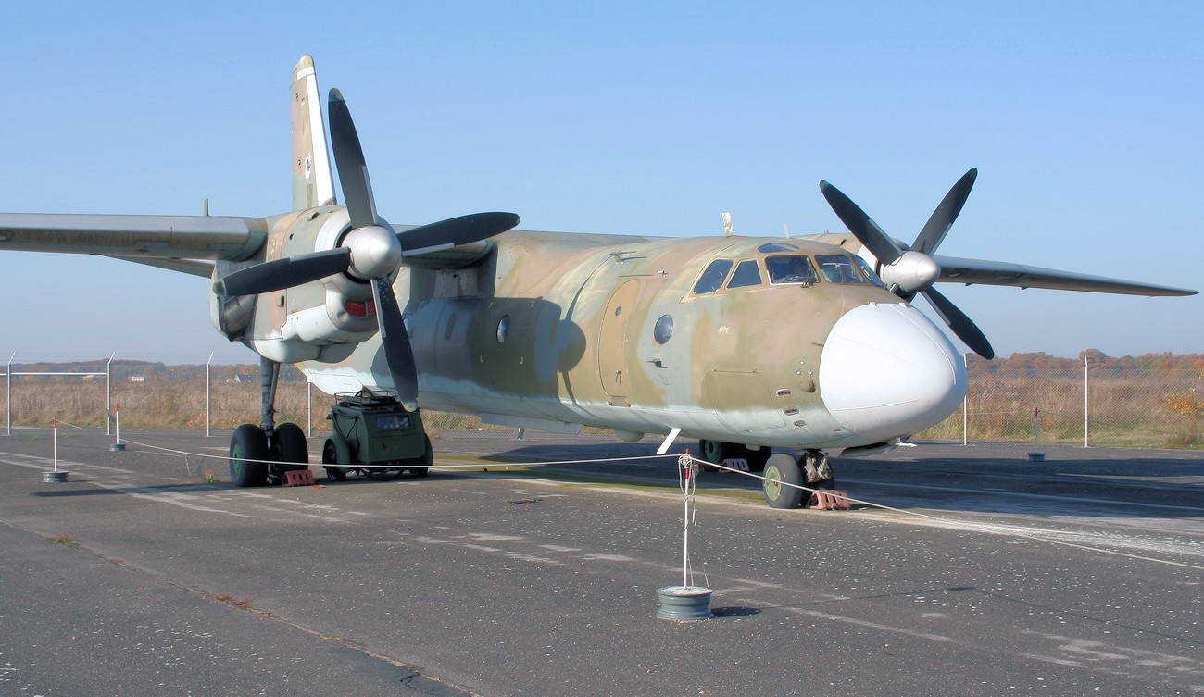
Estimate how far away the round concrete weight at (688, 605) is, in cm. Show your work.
Endpoints: (657, 614), (713, 613)
True size ≈ 33.9 cm
Apparent size = √((713 − 657)² + (614 − 613)²) = 56 px
Focal length ≈ 1090 px
Depth = focal length × true size ÷ apparent size = 1090 × 33.9 ÷ 56 = 659.8 cm
